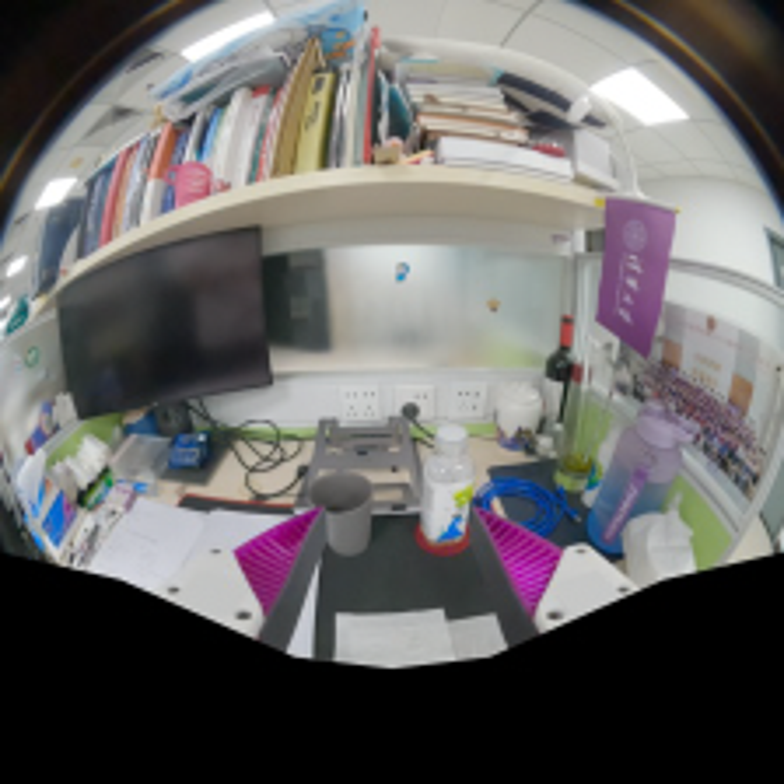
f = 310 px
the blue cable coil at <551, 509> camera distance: 17.1 inches
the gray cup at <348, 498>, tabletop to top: 4.1 inches
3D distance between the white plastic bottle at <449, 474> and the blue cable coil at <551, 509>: 9.6 inches
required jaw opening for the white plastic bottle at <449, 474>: 2.1 inches
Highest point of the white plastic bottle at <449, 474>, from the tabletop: 7.4 inches
